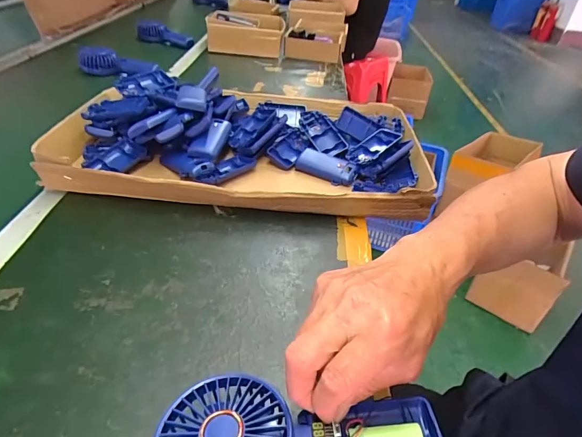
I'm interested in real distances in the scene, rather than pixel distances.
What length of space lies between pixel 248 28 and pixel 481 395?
1.029m

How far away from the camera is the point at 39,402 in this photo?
0.985 feet

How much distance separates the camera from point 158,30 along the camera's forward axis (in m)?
1.193

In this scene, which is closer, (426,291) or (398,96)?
(426,291)

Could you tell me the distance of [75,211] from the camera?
19.23 inches

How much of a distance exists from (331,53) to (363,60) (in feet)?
3.155

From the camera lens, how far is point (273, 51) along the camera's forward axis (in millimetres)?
1072

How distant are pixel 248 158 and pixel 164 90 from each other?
0.624 ft

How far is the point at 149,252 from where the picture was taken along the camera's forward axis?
43.2 cm

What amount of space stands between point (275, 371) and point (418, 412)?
0.120 metres

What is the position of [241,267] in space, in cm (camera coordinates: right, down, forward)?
(-5.4, 5.5, 42.0)

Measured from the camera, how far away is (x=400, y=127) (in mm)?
659

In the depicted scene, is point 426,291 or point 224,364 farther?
point 224,364

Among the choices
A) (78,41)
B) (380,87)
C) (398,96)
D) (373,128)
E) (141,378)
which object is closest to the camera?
(141,378)

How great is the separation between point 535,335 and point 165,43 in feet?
4.934

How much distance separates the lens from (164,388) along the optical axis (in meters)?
0.312

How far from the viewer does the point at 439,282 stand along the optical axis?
0.274 meters

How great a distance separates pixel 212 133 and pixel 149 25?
0.837 metres

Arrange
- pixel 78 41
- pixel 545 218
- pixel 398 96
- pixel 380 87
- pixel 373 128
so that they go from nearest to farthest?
pixel 545 218 < pixel 373 128 < pixel 78 41 < pixel 380 87 < pixel 398 96

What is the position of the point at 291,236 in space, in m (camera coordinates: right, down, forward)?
(0.000, 0.022, 0.462)

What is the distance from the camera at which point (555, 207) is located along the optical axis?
367 mm

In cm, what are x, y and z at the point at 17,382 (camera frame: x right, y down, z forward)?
(-22.3, 13.4, 31.1)
